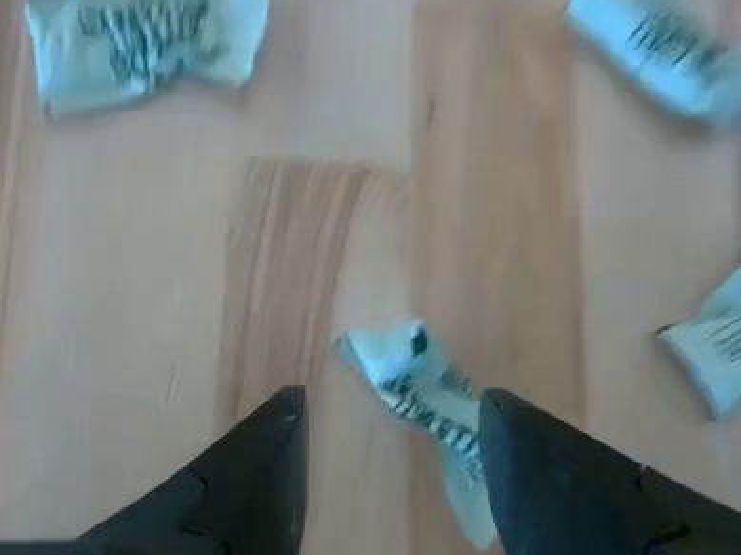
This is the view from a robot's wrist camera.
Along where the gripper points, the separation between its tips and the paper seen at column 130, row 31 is 6.2 cm.
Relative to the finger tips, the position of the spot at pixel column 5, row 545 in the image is lower.
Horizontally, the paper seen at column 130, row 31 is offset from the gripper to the left.
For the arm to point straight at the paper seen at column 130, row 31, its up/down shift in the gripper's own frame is 6.7 cm up.
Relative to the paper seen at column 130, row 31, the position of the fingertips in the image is lower.
